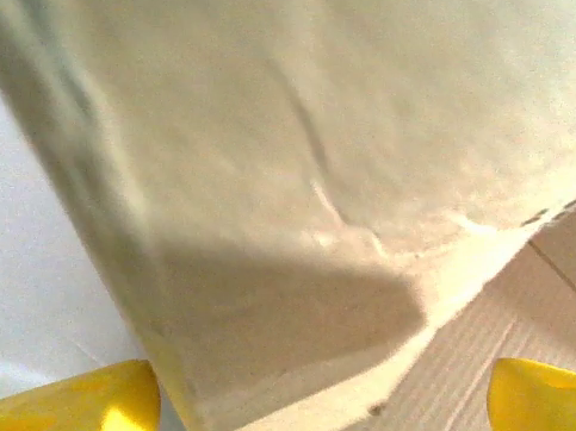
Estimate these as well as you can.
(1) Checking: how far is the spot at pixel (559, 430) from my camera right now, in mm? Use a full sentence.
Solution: The spot at pixel (559, 430) appears at a camera distance of 65 mm.
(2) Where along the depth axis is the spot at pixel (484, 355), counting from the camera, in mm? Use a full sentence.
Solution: The distance from the camera to the spot at pixel (484, 355) comes out to 177 mm.
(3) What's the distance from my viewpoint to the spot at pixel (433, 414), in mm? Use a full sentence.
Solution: The depth of the spot at pixel (433, 414) is 163 mm.
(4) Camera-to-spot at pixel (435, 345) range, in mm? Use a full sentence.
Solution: Measured from the camera, the spot at pixel (435, 345) is 173 mm away.
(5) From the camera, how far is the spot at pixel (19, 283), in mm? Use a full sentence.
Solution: The estimated depth of the spot at pixel (19, 283) from the camera is 142 mm.
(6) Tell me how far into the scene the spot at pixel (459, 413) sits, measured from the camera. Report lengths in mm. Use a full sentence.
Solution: The camera is separated from the spot at pixel (459, 413) by 165 mm.
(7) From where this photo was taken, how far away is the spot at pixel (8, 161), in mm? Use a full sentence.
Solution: The estimated depth of the spot at pixel (8, 161) from the camera is 155 mm.
